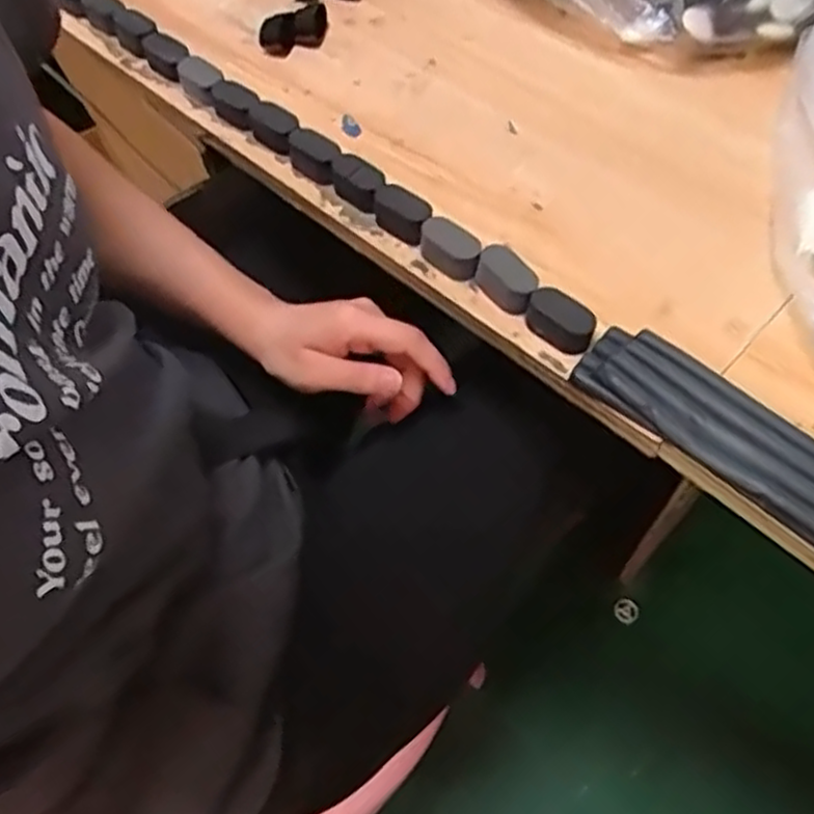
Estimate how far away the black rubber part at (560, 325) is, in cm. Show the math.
Edge pixels: (529, 299), (591, 339)
Actual size ≈ 3.8 cm
Apparent size = √((591 − 529)² + (339 − 299)²) = 74 px
Focal length ≈ 770 px
Distance = focal length × actual size ÷ apparent size = 770 × 3.8 ÷ 74 = 39.5 cm
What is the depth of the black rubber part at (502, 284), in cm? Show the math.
Edge pixels: (480, 254), (529, 300)
Actual size ≈ 3.6 cm
Apparent size = √((529 − 480)² + (300 − 254)²) = 67 px
Distance = focal length × actual size ÷ apparent size = 770 × 3.6 ÷ 67 = 41.4 cm
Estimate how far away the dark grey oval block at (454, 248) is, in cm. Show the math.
Edge pixels: (421, 230), (477, 266)
Actual size ≈ 3.7 cm
Apparent size = √((477 − 421)² + (266 − 230)²) = 67 px
Distance = focal length × actual size ÷ apparent size = 770 × 3.7 ÷ 67 = 42.5 cm
